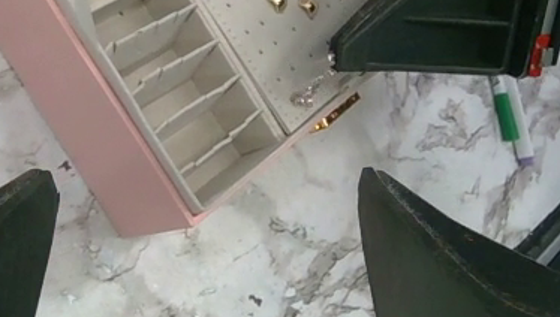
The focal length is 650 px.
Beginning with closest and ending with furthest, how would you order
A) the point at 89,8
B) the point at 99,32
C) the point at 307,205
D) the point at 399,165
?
the point at 89,8 < the point at 99,32 < the point at 307,205 < the point at 399,165

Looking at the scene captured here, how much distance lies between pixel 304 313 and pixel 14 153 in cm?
20.0

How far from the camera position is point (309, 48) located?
34.2cm

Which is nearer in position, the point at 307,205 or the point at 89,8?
the point at 89,8

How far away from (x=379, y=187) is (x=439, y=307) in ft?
0.130

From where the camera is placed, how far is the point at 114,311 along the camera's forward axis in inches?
13.27

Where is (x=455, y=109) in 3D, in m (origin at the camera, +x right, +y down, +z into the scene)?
(0.142, -0.041, 0.536)

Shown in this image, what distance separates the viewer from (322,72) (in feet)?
1.125

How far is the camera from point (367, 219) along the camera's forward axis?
0.459ft

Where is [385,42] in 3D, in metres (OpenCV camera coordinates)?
(0.047, -0.052, 0.289)

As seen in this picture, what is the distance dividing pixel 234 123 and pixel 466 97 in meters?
0.286

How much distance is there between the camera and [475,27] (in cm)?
29.8

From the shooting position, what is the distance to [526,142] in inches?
22.64

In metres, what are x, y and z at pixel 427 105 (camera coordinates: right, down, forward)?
(0.115, -0.043, 0.516)

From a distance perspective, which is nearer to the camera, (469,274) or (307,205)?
(469,274)

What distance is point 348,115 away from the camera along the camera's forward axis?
1.512 ft

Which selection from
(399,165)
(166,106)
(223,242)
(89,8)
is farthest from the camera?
(399,165)

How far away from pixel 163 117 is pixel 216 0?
0.208 feet

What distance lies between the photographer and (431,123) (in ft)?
1.692

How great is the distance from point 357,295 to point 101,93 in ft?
0.786

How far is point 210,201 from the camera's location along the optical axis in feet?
0.935

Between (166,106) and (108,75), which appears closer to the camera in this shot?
(108,75)

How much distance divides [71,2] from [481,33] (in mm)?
183
